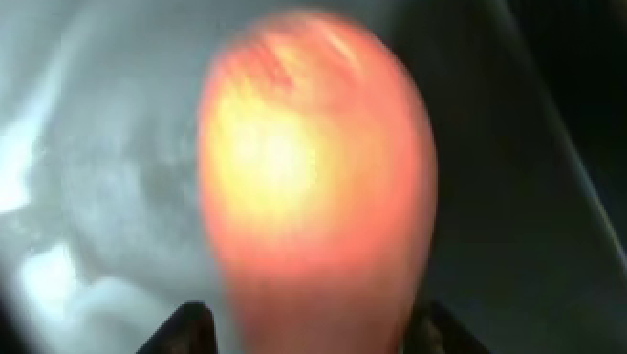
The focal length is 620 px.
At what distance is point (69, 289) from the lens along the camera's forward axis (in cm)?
16.8

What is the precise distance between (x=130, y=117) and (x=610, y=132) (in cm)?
12.6

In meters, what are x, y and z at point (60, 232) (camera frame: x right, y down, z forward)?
(-0.067, 0.014, 0.165)

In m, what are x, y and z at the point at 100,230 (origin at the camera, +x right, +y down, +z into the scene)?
(-0.056, 0.014, 0.166)

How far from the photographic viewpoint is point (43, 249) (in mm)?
166

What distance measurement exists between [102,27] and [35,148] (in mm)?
36

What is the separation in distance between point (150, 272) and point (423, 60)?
0.303ft

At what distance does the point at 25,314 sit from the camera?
0.169m

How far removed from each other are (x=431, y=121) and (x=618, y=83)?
1.90 inches

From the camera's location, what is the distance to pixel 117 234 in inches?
6.55

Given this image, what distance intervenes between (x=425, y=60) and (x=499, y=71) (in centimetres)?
2.1

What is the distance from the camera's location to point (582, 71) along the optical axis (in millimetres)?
161

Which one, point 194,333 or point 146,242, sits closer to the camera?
point 194,333

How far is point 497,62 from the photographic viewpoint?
0.165m

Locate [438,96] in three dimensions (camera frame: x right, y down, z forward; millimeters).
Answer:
(34, -22, 166)

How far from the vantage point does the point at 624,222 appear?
17.2cm

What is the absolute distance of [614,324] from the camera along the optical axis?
0.589ft

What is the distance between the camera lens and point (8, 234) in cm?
16.5

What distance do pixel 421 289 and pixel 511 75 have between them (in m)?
0.063

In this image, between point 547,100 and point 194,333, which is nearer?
point 194,333
